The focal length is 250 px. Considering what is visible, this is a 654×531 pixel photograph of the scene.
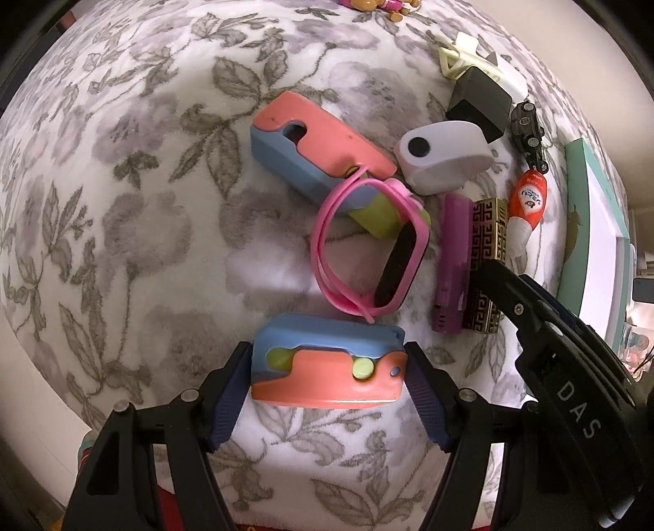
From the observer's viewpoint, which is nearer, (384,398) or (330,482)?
(384,398)

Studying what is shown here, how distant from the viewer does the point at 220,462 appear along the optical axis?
0.113 m

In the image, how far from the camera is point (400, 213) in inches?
4.33

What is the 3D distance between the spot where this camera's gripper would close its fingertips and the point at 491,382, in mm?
126

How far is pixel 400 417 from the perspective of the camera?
130 mm

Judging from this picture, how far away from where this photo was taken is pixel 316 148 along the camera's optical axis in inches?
3.99

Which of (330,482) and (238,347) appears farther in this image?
(330,482)

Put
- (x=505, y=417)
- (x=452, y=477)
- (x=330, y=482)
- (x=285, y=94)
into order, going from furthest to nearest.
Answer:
1. (x=330, y=482)
2. (x=285, y=94)
3. (x=505, y=417)
4. (x=452, y=477)

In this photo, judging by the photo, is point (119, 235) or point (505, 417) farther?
point (119, 235)

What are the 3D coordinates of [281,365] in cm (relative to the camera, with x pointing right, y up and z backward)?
(-1.8, -3.5, -9.8)

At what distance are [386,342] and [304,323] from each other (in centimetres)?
3.6

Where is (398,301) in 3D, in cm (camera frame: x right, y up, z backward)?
(3.2, -0.9, -10.9)

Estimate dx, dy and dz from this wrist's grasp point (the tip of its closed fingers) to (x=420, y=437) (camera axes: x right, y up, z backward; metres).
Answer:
(0.062, -0.067, -0.002)

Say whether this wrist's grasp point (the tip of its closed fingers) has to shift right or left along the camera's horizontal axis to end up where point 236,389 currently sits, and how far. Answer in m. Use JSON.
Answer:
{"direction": "left", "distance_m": 0.034}

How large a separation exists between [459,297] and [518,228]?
0.227 ft

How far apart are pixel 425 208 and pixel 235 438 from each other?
0.557 ft

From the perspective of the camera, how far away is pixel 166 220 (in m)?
0.109

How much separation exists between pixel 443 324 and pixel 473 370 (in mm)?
52

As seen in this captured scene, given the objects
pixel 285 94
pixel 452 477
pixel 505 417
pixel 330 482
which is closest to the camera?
pixel 452 477

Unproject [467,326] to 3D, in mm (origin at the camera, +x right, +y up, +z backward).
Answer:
(80, -26, -125)

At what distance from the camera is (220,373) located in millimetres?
85

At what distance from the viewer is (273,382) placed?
9.7 cm

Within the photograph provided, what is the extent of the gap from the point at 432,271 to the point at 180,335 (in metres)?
0.139

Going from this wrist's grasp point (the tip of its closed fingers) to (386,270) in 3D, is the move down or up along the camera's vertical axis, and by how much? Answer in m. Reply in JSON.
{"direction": "up", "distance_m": 0.040}

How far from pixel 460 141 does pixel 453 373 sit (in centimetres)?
13.0

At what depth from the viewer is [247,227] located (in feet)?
0.381

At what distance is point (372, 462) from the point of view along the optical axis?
128 mm
